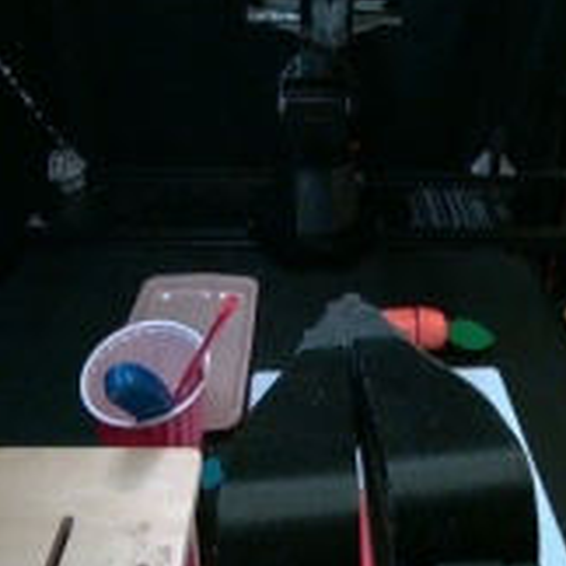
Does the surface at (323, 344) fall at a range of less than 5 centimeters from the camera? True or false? False.
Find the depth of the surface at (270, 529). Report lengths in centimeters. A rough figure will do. Roughly 7 centimeters.
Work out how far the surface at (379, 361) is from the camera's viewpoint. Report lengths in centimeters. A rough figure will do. Roughly 11 centimeters.
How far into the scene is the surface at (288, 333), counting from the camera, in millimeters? Roughly 559 millimeters.
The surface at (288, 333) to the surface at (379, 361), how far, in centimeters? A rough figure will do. Roughly 45 centimeters.
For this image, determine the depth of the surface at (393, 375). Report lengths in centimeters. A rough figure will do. Roughly 10 centimeters.
